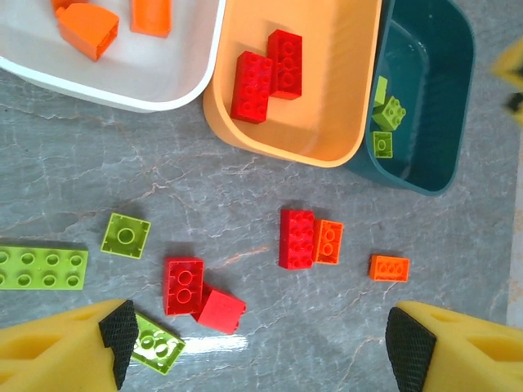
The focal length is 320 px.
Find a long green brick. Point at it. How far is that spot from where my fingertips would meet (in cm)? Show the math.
Where the fingertips would meet: pixel (261, 315), depth ≈ 9.4 cm
Long green brick: pixel (41, 268), depth ≈ 24.4 cm
Ahead = object depth − fingertip depth = 24.4 − 9.4 = 15.0 cm
Right of the fingertips ≈ -16.7 cm
Down from the fingertips ≈ 2.0 cm
Straight-line distance = √(ahead² + right² + down²) = √(15.0² + (-16.7)² + 2.0²) = 22.5 cm
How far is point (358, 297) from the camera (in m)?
0.413
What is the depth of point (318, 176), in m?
0.381
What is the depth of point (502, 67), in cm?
23.1
